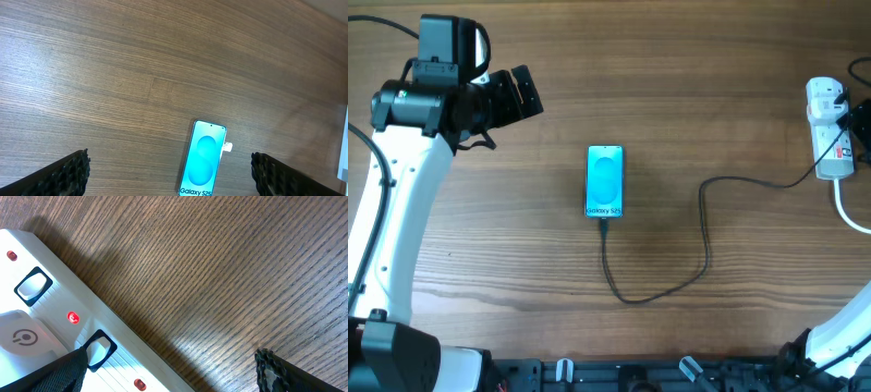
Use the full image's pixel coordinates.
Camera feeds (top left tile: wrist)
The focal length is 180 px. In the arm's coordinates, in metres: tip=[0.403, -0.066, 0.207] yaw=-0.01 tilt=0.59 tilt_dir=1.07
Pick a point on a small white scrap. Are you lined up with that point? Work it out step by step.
Small white scrap: pixel (227, 146)
Where the gripper would land: (135, 124)
Offset right in the image ≈ 0.186 m
Offset up in the image ≈ -0.049 m
Image right, in the arm's axes = (cos(yaw), sin(yaw)) = (cos(-0.01), sin(-0.01)) = (1.000, -0.010)
Image up, in the arm's axes = (-sin(yaw), cos(yaw)) = (0.010, 1.000)
Move = offset right × image right + offset up × image up = 0.186 × (1.000, -0.010) + (-0.049) × (0.010, 1.000) = (0.186, -0.051) m
Goal = tip + move = (0.403, -0.066) + (0.186, -0.051) = (0.589, -0.117) m
Length of the move = √(0.186² + (-0.051)²) = 0.193 m
Lined up (within 0.02 m)? 0.193 ≥ 0.02, so no
